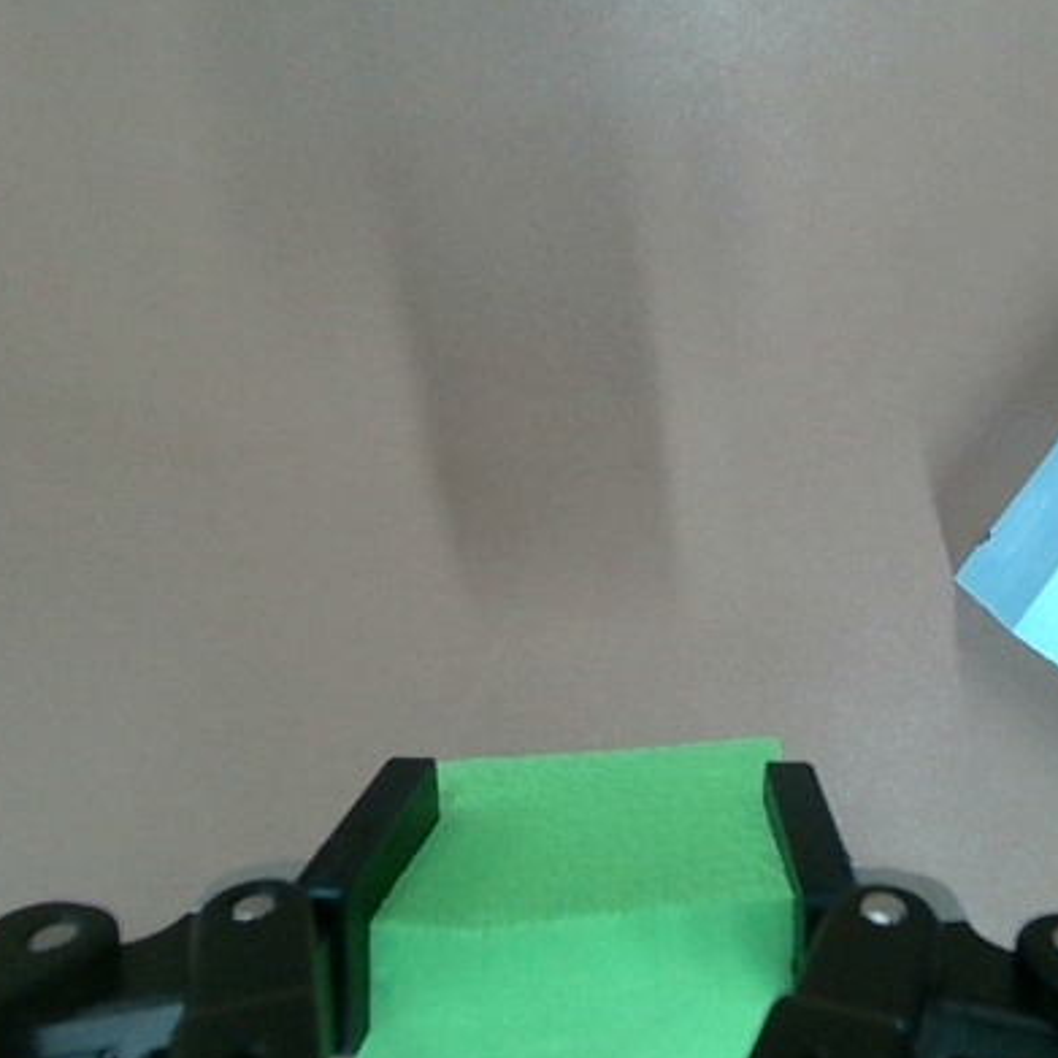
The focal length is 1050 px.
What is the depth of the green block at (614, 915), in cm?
12.9
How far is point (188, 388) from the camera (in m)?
0.315
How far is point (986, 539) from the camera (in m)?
0.308
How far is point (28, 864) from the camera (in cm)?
33.2
